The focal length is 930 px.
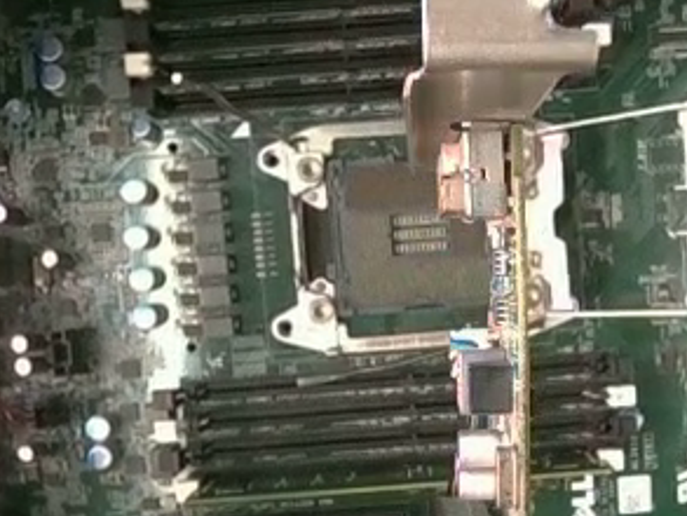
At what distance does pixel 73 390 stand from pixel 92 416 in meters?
0.011

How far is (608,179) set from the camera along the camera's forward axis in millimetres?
308

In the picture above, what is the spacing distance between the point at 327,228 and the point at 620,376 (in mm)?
109

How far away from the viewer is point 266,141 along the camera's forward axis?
1.033 ft

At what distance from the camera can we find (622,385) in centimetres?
29.0

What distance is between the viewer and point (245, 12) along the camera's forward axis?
31.4 cm

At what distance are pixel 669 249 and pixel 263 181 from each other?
0.453 ft

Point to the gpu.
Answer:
[519,491]

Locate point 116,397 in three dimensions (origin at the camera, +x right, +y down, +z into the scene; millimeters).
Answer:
(-77, 48, 318)

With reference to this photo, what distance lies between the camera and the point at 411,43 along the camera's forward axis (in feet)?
1.019

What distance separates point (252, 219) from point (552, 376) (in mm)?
113

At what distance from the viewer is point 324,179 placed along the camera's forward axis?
312 millimetres

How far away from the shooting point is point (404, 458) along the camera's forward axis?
0.307 meters

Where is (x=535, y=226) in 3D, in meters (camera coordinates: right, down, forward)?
(0.063, -0.010, 0.301)

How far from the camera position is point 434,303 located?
30.9 cm
